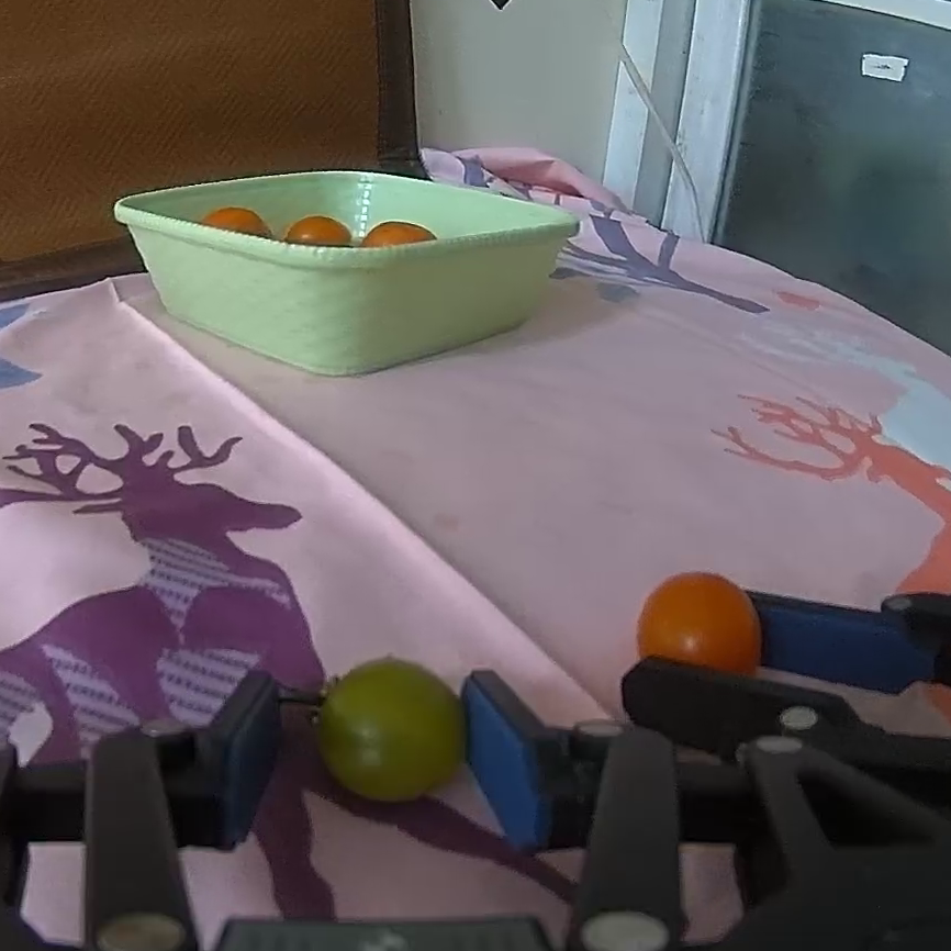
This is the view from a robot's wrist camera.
Is the green round fruit located at [390, 719]'s width under 0.6 inches? Write 1 for yes and 0 for no.

0

Calculate the distance from the orange fruit located at [701, 621] to the light green basket located at [316, 309]. [inches] Leave out the unit.

7.0

